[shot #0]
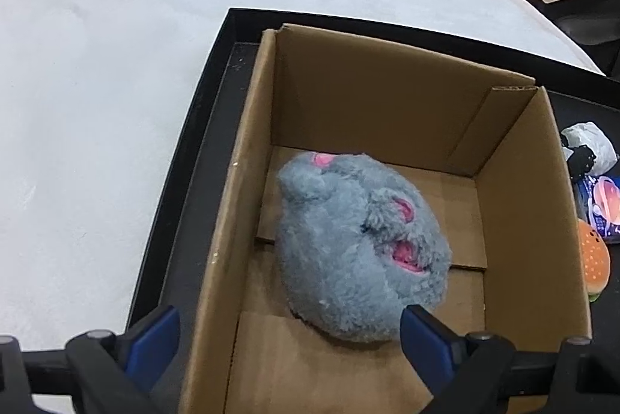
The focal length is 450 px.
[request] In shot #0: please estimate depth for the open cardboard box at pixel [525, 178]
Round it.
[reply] 21 cm
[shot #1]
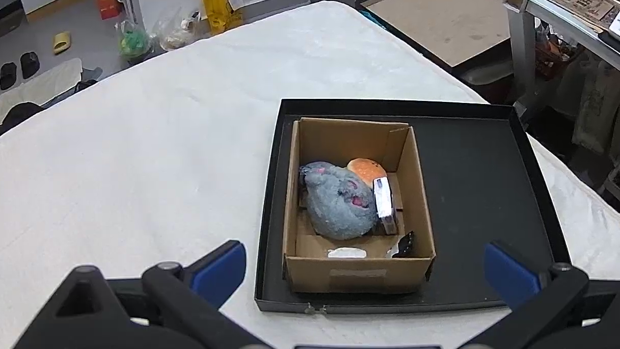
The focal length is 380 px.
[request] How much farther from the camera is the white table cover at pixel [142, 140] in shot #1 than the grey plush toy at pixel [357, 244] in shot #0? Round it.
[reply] 37 cm
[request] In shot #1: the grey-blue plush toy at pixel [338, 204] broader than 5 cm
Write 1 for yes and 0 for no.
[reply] 1
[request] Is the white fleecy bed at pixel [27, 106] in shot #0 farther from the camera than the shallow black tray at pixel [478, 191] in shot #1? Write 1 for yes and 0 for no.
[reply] 0
